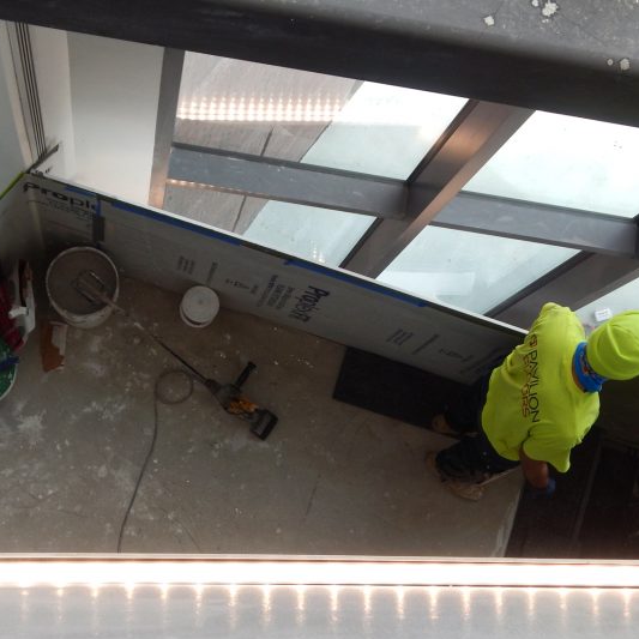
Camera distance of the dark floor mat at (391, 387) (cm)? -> 353.1
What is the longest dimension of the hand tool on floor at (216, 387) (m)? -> 0.920
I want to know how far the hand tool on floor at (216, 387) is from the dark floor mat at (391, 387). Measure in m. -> 0.699
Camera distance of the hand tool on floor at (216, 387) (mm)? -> 3370
